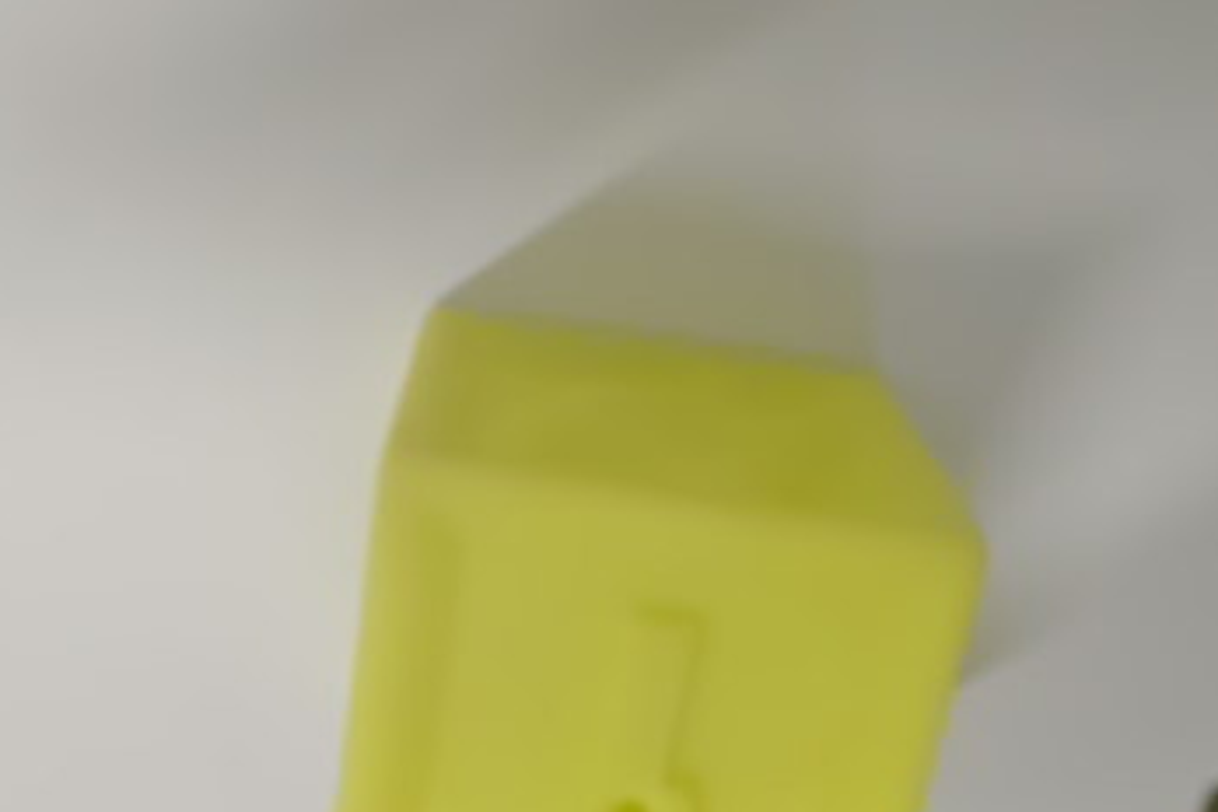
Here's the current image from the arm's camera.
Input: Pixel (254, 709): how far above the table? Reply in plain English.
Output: Its height is 0.000 metres.
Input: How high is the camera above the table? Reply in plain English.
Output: The camera is at 0.201 metres.
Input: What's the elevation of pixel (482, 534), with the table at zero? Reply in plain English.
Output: It's 0.054 metres up.
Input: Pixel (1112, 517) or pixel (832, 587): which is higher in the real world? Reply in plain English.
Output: Pixel (832, 587) is higher.
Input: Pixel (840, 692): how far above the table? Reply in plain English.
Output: Its height is 0.055 metres.
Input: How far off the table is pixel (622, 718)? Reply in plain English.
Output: It's 0.054 metres up.
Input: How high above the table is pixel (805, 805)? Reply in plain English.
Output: It's 0.055 metres up.
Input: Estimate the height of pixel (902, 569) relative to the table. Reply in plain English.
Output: Its height is 0.055 metres.
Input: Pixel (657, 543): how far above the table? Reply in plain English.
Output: Its height is 0.054 metres.
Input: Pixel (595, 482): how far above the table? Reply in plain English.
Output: Its height is 0.052 metres.
